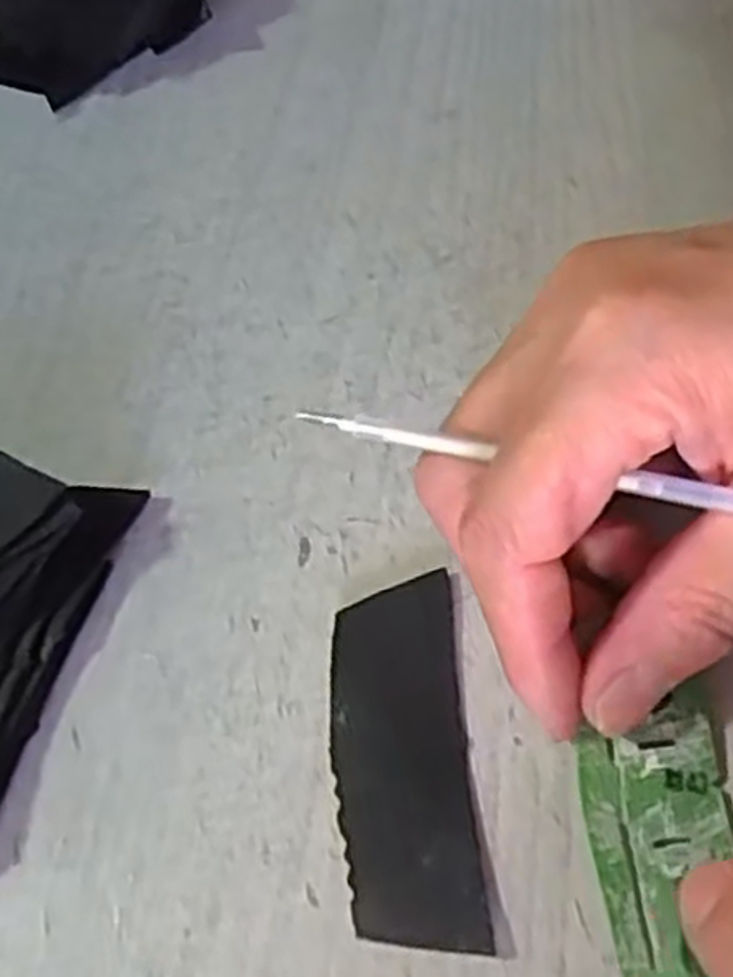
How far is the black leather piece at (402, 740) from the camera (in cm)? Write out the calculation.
Endpoints: (383, 590), (426, 951)
True size ≈ 7.3 cm
Size in pixels = √((426 - 383)² + (951 - 590)²) = 364 px
Focal length ≈ 1070 px
Depth = focal length · true size / size in pixels = 1070 · 7.3 / 364 = 21.5 cm
